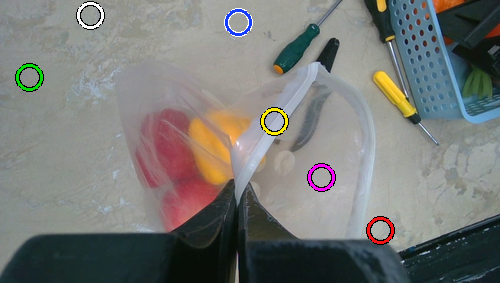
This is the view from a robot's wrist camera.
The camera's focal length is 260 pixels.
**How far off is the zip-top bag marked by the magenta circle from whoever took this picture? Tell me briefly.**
Estimated at 36.9 cm.

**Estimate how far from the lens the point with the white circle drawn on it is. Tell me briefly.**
I'd estimate 33.6 cm.

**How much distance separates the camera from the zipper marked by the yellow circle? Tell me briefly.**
About 13.9 cm from the camera.

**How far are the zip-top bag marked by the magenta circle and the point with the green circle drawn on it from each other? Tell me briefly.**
That's roughly 41.4 cm.

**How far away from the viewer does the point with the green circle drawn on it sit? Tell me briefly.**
32.6 cm from the camera.

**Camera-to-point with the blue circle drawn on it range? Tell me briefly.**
About 36.1 cm from the camera.

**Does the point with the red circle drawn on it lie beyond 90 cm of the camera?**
no

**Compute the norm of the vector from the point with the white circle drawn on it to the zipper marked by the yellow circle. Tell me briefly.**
Estimated: 34.2 cm.

